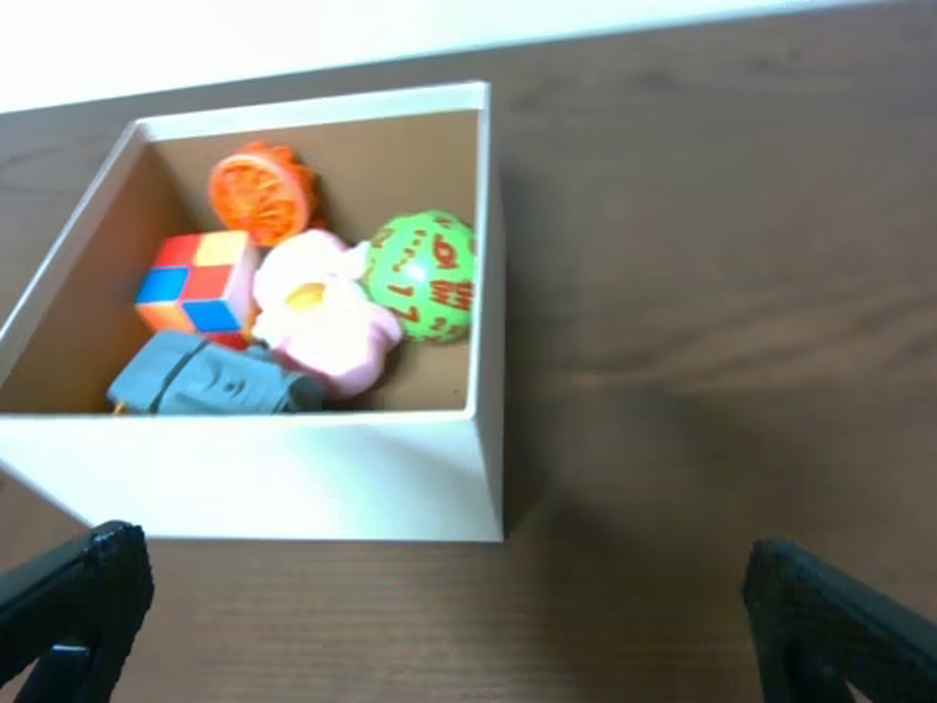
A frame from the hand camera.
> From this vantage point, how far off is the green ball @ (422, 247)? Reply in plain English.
Relative to the camera, the green ball @ (422, 247) sits at a depth of 28.9 centimetres.
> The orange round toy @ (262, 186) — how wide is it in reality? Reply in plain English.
To grasp the orange round toy @ (262, 186), the gripper must open about 5.3 centimetres.
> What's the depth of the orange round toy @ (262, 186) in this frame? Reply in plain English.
The orange round toy @ (262, 186) is at a depth of 31.6 centimetres.
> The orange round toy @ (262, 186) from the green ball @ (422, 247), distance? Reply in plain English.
The estimated distance from the green ball @ (422, 247) to the orange round toy @ (262, 186) is 9.2 centimetres.
